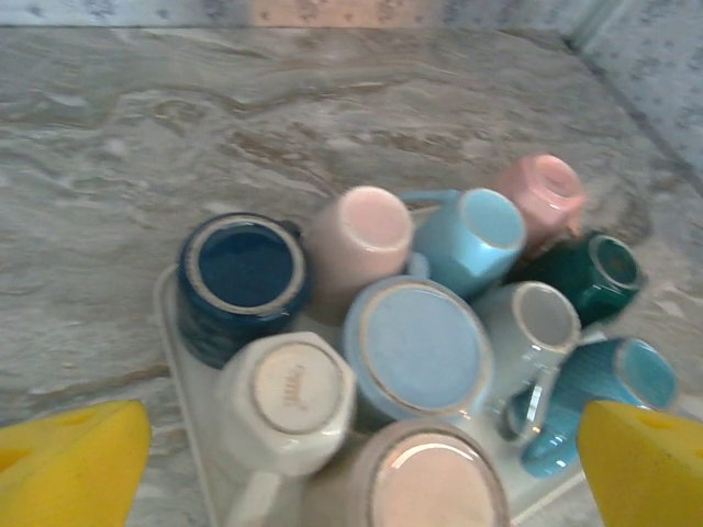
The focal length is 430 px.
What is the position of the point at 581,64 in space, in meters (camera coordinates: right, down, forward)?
(0.388, -0.345, 0.736)

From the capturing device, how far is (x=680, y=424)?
7.7 centimetres

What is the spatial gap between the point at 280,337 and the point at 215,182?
224 millimetres

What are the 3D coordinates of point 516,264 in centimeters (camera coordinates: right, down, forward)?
(14.3, 0.0, 38.5)

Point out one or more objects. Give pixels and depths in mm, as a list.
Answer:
- cream mug [288,394]: 211 mm

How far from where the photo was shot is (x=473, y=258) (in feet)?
1.04

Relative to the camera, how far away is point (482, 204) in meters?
0.33

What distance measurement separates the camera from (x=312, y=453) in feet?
0.68

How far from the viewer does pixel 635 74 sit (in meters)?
0.74

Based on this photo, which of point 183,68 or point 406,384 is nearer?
point 406,384

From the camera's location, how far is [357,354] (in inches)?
10.23

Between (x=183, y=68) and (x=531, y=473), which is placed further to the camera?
(x=183, y=68)

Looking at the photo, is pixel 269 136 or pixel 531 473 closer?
pixel 531 473

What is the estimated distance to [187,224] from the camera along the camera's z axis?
0.36m

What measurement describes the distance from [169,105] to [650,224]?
60.0 centimetres

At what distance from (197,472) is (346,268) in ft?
0.54

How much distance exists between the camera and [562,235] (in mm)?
376

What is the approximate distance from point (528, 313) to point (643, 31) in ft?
2.32
